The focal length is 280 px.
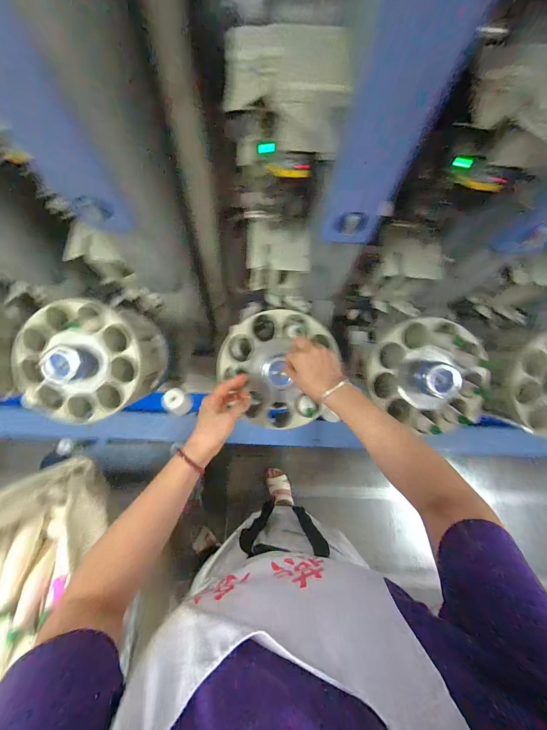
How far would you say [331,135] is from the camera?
415 millimetres

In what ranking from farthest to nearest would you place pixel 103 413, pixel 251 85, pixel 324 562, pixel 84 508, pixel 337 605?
1. pixel 103 413
2. pixel 84 508
3. pixel 251 85
4. pixel 324 562
5. pixel 337 605

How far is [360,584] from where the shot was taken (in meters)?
0.28

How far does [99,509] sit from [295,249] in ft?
2.16

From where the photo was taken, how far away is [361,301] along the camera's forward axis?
84.0cm

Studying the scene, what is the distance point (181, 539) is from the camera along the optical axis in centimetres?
101.9

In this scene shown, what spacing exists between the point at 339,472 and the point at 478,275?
0.88 m

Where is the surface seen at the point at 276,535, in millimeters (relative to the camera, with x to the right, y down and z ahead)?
(5, 302, 497)

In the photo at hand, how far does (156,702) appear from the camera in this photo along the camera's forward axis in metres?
0.19

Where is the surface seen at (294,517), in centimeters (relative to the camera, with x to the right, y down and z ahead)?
(4.4, 32.0, 58.9)

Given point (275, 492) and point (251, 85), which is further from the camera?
point (275, 492)

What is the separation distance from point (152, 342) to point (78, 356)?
18.4 cm

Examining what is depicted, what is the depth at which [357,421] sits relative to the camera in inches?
16.51

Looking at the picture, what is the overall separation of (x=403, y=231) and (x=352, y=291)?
0.21m

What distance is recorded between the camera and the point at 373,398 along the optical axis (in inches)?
23.61

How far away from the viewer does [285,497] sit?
3.954 ft

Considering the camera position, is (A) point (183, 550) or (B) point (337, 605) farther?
(A) point (183, 550)

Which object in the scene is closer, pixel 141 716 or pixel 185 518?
pixel 141 716

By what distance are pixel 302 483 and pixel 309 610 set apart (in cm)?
110.4

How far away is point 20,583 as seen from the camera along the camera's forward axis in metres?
0.53

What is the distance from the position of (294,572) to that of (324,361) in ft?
0.95

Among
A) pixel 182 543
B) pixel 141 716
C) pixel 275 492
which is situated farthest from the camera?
pixel 275 492

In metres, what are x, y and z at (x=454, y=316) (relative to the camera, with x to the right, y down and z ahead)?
(0.538, -0.144, 0.835)
